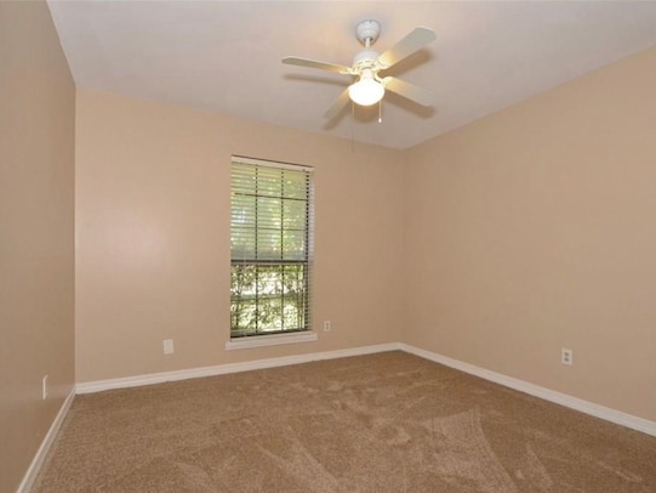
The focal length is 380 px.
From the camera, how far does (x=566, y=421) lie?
261 cm

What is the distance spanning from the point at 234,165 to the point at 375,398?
8.23 ft

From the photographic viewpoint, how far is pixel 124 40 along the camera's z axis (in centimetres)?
249

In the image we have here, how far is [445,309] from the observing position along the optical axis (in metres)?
4.07

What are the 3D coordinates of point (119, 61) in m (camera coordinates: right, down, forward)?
(-1.50, -1.33, 2.73)

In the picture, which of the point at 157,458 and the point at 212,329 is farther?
the point at 212,329

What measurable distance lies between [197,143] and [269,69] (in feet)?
3.71

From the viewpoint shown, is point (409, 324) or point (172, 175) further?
point (409, 324)

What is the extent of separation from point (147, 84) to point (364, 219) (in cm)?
254

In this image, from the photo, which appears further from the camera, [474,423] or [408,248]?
[408,248]

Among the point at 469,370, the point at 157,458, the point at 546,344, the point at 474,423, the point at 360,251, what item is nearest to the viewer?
the point at 157,458

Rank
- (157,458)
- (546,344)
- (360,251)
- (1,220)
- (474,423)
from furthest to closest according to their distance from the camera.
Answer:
(360,251) > (546,344) > (474,423) > (157,458) > (1,220)

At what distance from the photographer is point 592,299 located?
2.79 meters

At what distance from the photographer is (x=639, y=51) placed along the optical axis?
2.55 metres

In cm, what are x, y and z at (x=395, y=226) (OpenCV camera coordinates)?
(83, -25, 467)

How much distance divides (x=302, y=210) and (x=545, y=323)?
2522mm

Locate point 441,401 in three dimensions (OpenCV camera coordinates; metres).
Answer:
(0.89, 1.21, 2.97)

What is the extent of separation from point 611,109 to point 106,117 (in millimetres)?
3914

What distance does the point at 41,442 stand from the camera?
6.76ft

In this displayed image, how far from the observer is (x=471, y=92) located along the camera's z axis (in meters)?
3.19

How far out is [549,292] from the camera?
3077 millimetres

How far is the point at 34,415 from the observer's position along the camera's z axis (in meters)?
1.93

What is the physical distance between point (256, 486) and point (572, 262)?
2675 mm
